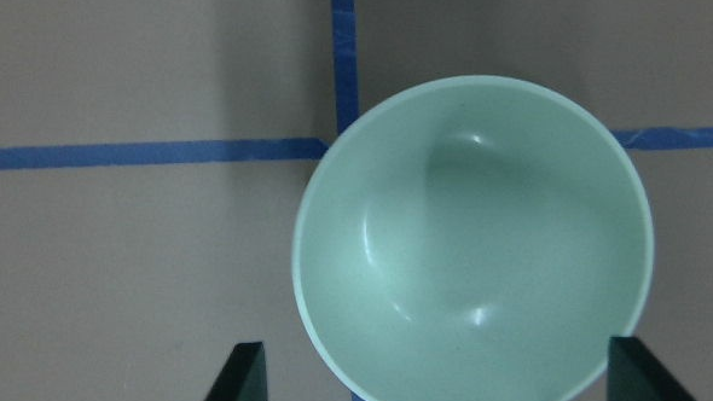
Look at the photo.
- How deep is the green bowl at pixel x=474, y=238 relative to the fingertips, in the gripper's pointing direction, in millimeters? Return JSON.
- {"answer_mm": 98}
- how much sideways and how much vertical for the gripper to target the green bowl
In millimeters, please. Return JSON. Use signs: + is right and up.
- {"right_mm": 25, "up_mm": 6}
